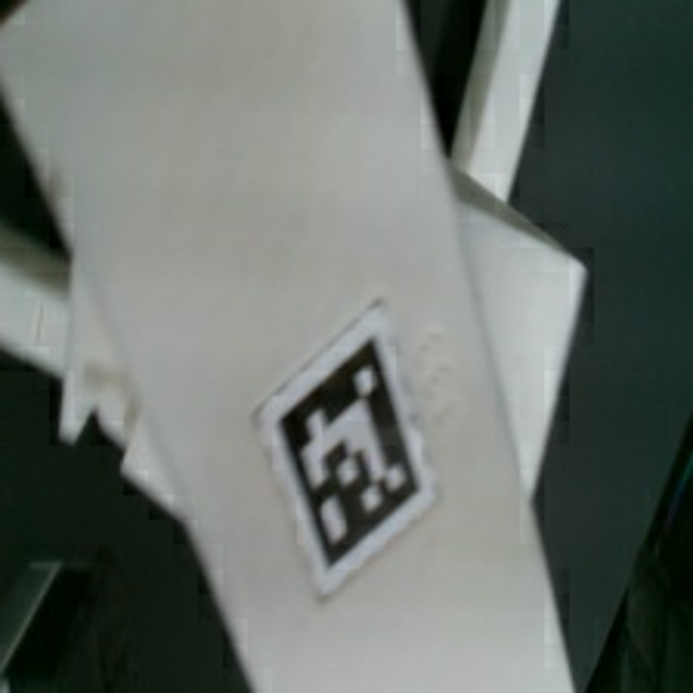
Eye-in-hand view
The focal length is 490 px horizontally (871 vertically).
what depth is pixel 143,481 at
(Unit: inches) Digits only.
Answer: 4.9
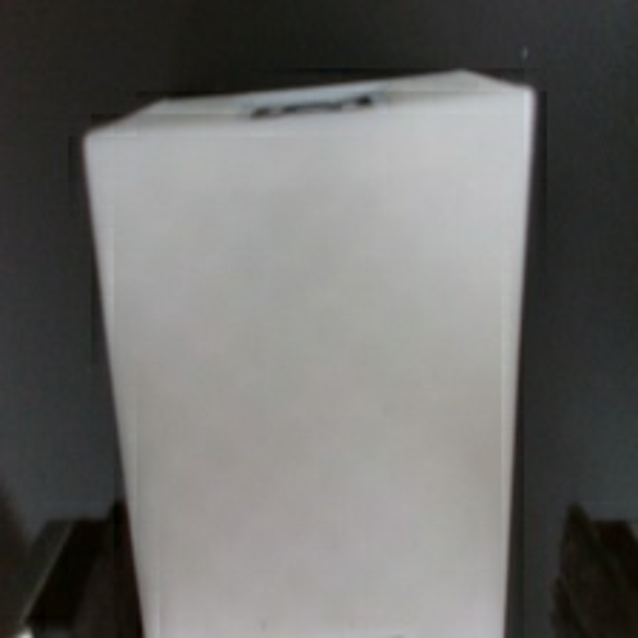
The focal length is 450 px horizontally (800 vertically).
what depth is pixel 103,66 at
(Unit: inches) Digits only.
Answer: 3.4
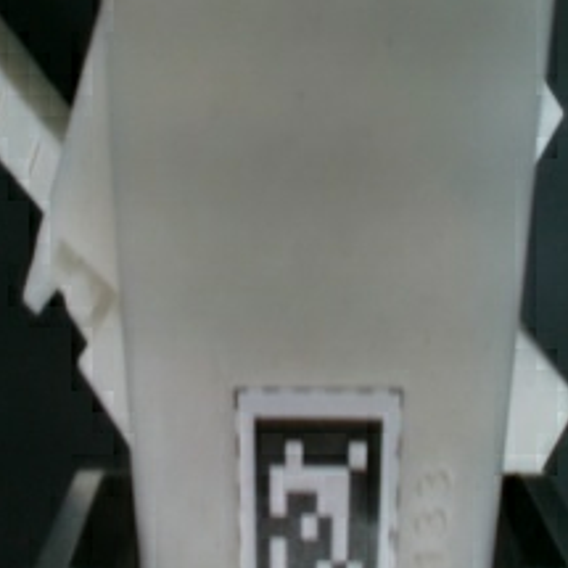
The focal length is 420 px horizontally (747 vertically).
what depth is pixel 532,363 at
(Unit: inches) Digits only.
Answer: 4.1
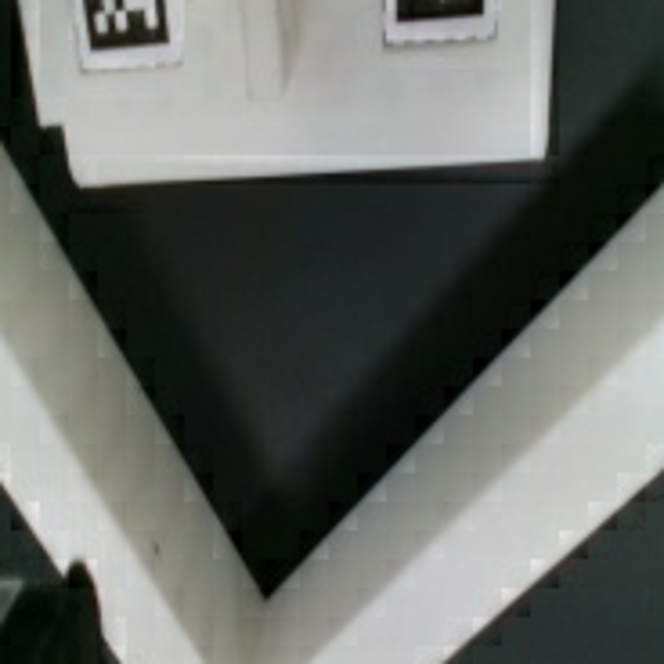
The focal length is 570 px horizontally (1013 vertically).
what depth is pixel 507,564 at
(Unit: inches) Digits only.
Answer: 5.6
